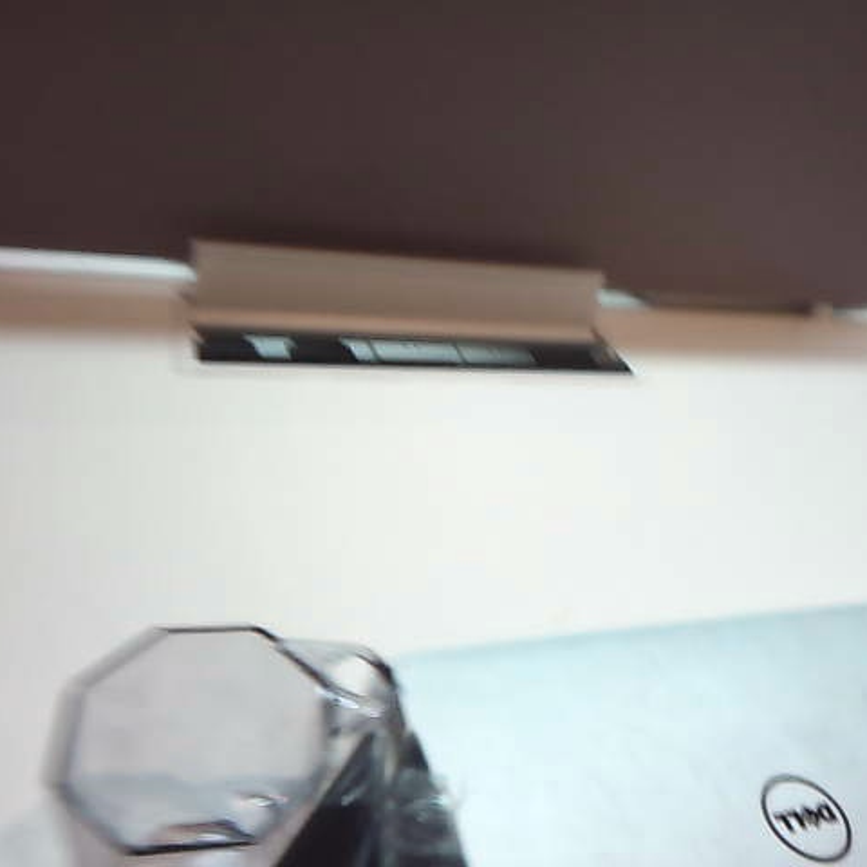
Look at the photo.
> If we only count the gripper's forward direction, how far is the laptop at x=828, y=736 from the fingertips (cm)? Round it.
22 cm ahead.
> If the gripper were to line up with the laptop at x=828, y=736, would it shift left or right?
Going by the photo, right.
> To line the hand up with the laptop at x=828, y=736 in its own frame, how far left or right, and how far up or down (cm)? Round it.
Go 18 cm to the right and 24 cm down.
